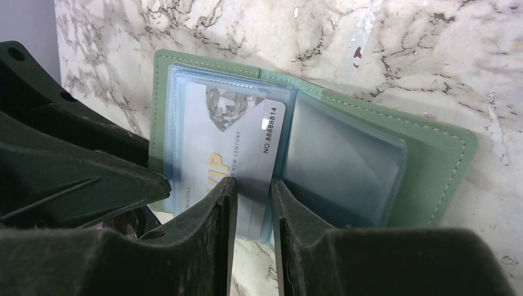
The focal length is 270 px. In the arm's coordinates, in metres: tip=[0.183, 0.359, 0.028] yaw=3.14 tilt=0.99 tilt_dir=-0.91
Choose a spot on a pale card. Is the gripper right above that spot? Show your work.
Pale card: pixel (216, 142)
Spot straight below the gripper: (253, 183)
Offset right in the image ≈ -0.014 m
Offset up in the image ≈ 0.024 m
Image right, in the arm's axes = (cos(yaw), sin(yaw)) = (cos(3.14), sin(3.14)) = (-1.000, 0.002)
Image up, in the arm's axes = (-sin(yaw), cos(yaw)) = (-0.002, -1.000)
Move = offset right × image right + offset up × image up = -0.014 × (-1.000, 0.002) + 0.024 × (-0.002, -1.000) = (0.014, -0.024) m
Goal = tip + move = (0.183, 0.359) + (0.014, -0.024) = (0.197, 0.335) m
Distance to move = √(0.014² + (-0.024)²) = 0.028 m
Lined up (within 0.02 m)? 0.028 ≥ 0.02, so no
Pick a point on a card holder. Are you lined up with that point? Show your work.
Card holder: pixel (431, 160)
Spot straight below the gripper: (253, 183)
Offset right in the image ≈ 0.082 m
Offset up in the image ≈ 0.022 m
Image right, in the arm's axes = (cos(yaw), sin(yaw)) = (cos(3.14), sin(3.14)) = (-1.000, 0.002)
Image up, in the arm's axes = (-sin(yaw), cos(yaw)) = (-0.002, -1.000)
Move = offset right × image right + offset up × image up = 0.082 × (-1.000, 0.002) + 0.022 × (-0.002, -1.000) = (-0.082, -0.022) m
Goal = tip + move = (0.183, 0.359) + (-0.082, -0.022) = (0.101, 0.337) m
Distance to move = √((-0.082)² + (-0.022)²) = 0.085 m
Lined up (within 0.02 m)? 0.085 ≥ 0.02, so no
